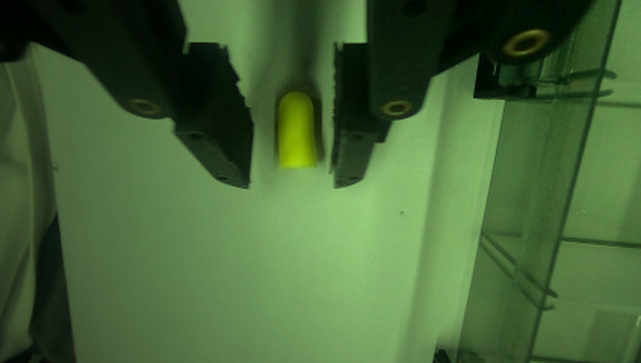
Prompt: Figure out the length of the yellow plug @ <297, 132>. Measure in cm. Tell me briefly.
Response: The length of the yellow plug @ <297, 132> is about 2.5 centimetres.

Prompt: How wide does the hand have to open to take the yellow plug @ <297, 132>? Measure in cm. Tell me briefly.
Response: A gripper closing on the yellow plug @ <297, 132> needs an opening of about 1.1 centimetres.

